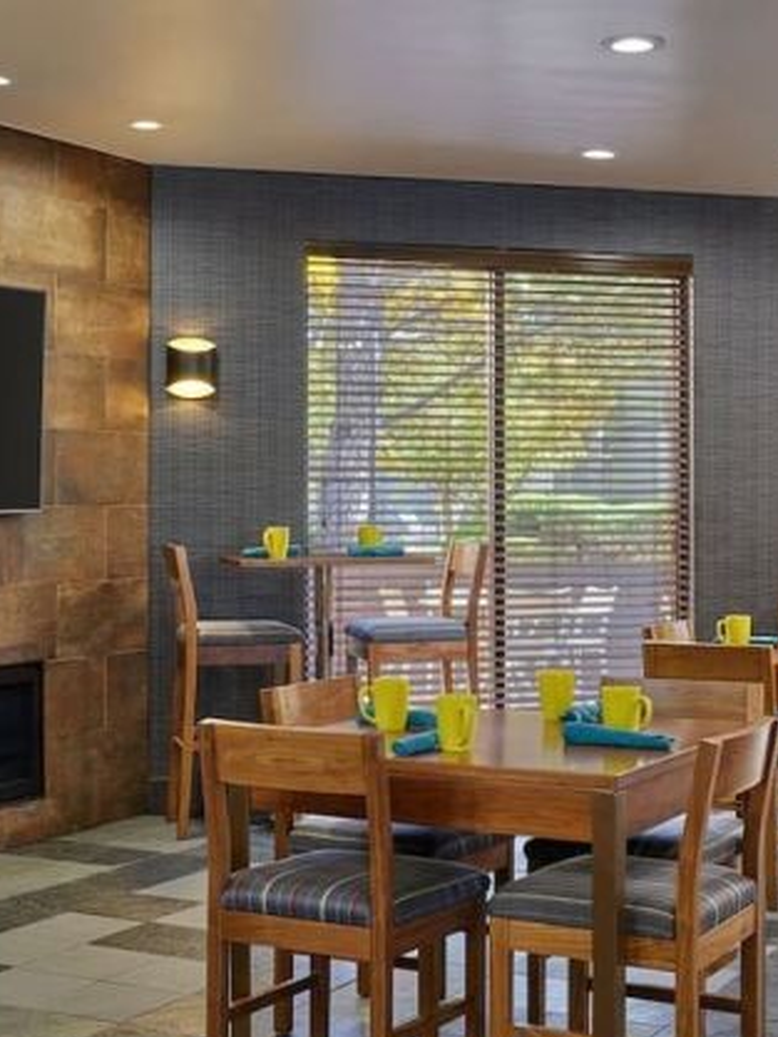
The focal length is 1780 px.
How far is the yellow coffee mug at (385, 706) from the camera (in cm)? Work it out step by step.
Edges: (387, 676), (387, 735)
Actual span: about 12.4 cm
Span in pixels = 735 - 676 = 59 px
Depth = focal length * actual span / span in pixels = 1780 * 12.4 / 59 = 374.1 cm
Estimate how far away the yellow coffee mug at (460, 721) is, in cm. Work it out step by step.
Edges: (457, 690), (457, 752)
Actual span: about 12.3 cm
Span in pixels = 752 - 690 = 62 px
Depth = focal length * actual span / span in pixels = 1780 * 12.3 / 62 = 353.1 cm
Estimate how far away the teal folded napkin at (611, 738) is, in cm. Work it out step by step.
Edges: (561, 732), (674, 743)
Actual span: about 22.8 cm
Span in pixels = sqrt((674 - 561)^2 + (743 - 732)^2) = 114 px
Depth = focal length * actual span / span in pixels = 1780 * 22.8 / 114 = 356.0 cm
